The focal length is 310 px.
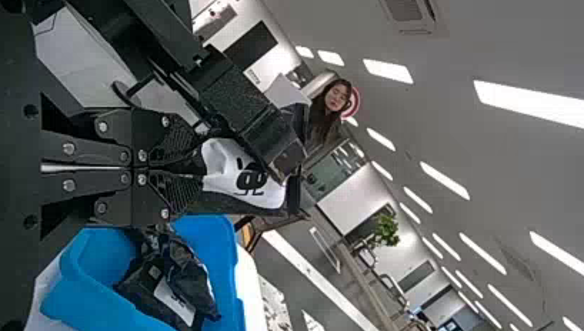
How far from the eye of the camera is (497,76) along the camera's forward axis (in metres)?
2.651

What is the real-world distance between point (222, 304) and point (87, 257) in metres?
0.184

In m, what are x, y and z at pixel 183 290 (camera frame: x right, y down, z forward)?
(-0.134, 0.155, 0.384)

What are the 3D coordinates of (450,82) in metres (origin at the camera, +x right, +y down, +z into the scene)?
(1.705, -0.900, 3.275)

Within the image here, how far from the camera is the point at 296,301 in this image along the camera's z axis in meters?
3.182

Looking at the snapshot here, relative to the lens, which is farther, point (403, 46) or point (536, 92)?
point (403, 46)

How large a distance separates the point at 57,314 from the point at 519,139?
3.616 metres

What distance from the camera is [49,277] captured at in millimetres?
320

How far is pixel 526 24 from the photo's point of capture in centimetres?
213.6

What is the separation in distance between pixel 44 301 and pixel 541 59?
2933 millimetres

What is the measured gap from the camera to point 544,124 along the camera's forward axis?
2581 millimetres

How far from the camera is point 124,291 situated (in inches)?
13.43

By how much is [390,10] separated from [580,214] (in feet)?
9.136

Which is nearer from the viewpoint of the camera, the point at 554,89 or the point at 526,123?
the point at 554,89

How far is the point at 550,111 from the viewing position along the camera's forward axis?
90.88 inches

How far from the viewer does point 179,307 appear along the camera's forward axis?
1.264 ft

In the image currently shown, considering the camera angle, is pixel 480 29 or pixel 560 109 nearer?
pixel 560 109

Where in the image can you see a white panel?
(243, 181)
